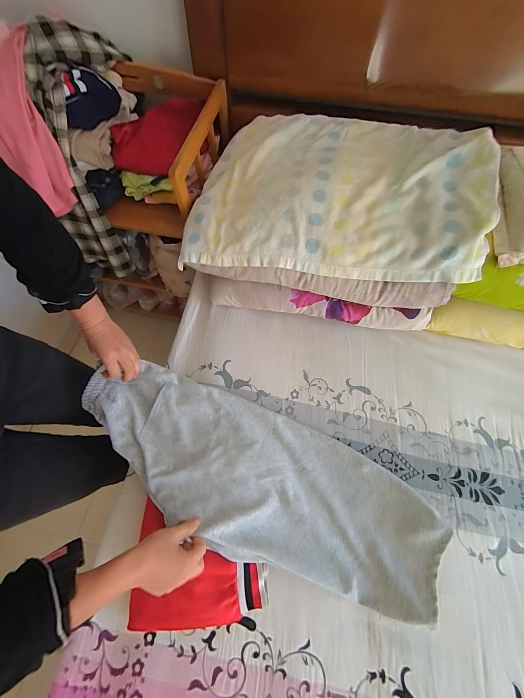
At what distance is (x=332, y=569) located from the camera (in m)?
0.445

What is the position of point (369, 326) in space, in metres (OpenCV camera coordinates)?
(0.263, -0.054, 0.616)

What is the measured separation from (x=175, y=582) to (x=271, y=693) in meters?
0.276

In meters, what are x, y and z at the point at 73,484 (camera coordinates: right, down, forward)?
(-0.350, 0.253, 0.468)

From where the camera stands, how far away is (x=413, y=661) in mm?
422

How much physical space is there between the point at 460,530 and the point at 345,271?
56.3cm

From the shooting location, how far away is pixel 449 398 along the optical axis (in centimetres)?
58.5

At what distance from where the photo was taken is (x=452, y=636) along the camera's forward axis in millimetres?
435

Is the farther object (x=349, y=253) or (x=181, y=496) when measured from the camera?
(x=349, y=253)

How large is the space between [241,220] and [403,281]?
34.5 cm

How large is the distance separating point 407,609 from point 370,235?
2.153ft

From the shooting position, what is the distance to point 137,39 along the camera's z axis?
684mm

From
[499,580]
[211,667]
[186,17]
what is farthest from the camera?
[186,17]

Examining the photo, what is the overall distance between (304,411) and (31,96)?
83.4cm

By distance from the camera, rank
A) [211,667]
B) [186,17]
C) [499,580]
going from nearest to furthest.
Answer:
[211,667], [499,580], [186,17]

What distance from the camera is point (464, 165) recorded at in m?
0.469

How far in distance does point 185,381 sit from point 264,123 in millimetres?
610

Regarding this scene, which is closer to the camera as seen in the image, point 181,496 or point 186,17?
point 181,496

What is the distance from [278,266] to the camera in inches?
20.13

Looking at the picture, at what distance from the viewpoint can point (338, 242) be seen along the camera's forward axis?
1.620ft

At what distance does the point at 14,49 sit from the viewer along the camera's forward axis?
466mm

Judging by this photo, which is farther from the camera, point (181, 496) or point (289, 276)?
point (289, 276)

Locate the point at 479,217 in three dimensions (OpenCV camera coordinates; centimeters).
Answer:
(38.8, -23.5, 44.8)
